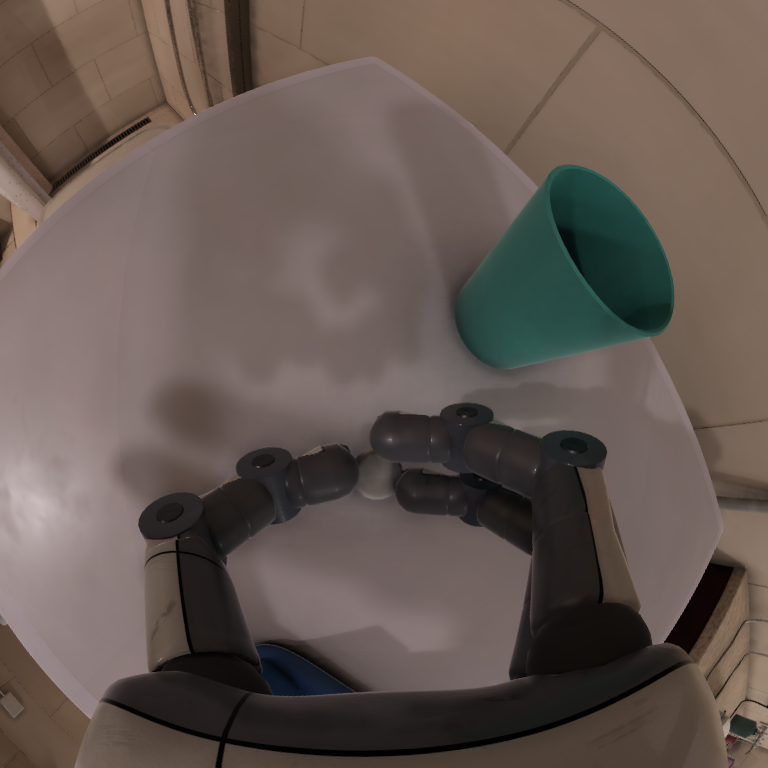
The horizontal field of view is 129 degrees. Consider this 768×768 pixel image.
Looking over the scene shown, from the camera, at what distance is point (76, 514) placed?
11.3 centimetres

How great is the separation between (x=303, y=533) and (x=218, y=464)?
48 millimetres

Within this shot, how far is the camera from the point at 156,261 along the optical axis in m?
0.14

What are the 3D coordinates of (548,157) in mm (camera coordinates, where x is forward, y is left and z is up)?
(263, -166, 229)

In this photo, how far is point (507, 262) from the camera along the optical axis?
111mm

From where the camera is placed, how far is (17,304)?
0.12 metres

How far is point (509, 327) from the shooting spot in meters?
0.13

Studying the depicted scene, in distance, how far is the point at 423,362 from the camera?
0.16 m

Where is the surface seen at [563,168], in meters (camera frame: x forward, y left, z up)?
(0.090, -0.062, 0.075)

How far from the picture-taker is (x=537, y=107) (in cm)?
22.8

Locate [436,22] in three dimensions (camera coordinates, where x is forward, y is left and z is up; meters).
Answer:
(0.210, -0.056, 0.383)

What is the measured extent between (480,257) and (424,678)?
239 millimetres

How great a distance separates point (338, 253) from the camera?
6.40 inches

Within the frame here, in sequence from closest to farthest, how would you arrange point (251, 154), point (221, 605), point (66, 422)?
point (221, 605), point (66, 422), point (251, 154)

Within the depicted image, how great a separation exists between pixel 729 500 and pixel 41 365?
674 millimetres

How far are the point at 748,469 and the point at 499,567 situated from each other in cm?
40.6

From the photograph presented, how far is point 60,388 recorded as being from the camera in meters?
0.12

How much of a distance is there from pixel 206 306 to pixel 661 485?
31.9 cm

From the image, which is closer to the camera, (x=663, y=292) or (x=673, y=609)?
(x=663, y=292)

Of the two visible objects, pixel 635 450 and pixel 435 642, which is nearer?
pixel 435 642

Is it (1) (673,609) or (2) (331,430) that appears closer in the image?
(2) (331,430)

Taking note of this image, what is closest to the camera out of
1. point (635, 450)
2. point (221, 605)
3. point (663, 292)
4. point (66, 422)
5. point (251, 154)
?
point (221, 605)

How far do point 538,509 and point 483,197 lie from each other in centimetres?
19.7
